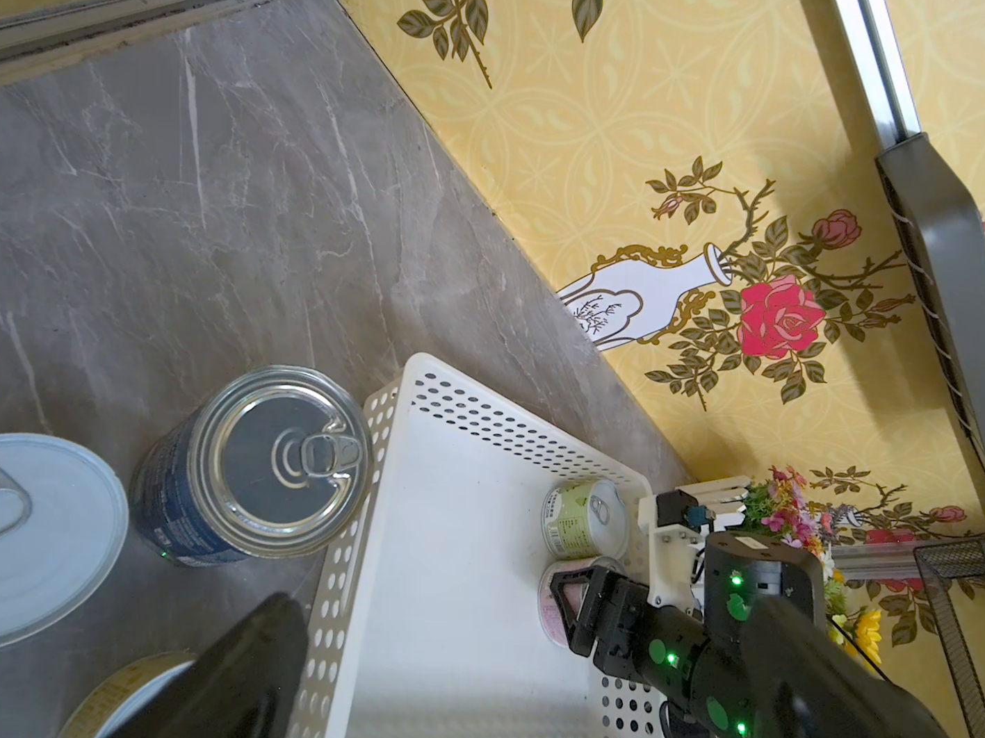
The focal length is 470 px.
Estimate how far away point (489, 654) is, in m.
0.401
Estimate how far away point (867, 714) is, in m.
0.064
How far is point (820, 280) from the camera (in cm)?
57.3
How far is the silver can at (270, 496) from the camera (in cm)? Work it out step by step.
Actual span ≈ 7.8 cm
Endpoints: (200, 408), (313, 549)
Apparent span = √((313 − 200)² + (549 − 408)²) = 181 px
Distance from the camera = focal length × actual span / apparent span = 470 × 7.8 / 181 = 20.3 cm
